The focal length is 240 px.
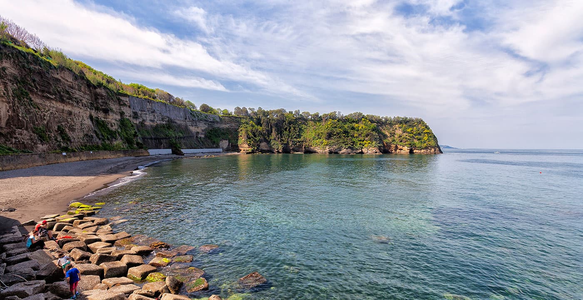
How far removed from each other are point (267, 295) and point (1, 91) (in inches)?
2041

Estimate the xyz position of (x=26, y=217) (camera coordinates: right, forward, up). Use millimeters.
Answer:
(-18481, 16953, -4689)

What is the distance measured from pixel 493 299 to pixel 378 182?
2859 cm

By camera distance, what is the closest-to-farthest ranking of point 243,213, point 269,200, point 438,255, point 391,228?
1. point 438,255
2. point 391,228
3. point 243,213
4. point 269,200

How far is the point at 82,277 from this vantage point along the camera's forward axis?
9789 millimetres

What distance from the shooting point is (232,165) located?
219ft

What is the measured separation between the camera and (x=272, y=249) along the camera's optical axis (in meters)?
14.4

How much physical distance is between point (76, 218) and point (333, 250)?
18.2 m

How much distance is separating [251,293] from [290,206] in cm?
1385

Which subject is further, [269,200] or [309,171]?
[309,171]

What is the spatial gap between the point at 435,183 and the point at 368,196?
16386 millimetres

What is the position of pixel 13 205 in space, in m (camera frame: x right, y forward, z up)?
(-22.01, 19.28, -4.41)

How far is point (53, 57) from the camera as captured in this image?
2115 inches

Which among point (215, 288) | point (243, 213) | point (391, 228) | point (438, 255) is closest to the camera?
point (215, 288)

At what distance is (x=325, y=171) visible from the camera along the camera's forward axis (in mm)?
54188

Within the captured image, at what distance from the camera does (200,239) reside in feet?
50.9

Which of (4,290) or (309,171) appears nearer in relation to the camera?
(4,290)

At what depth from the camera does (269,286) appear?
10.7m

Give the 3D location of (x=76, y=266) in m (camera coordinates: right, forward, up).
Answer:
(-9.43, 10.66, -5.09)

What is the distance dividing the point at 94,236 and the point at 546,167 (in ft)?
318

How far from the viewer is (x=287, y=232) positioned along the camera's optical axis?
17.0 meters

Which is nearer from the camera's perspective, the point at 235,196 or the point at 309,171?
the point at 235,196

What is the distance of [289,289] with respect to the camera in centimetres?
1048
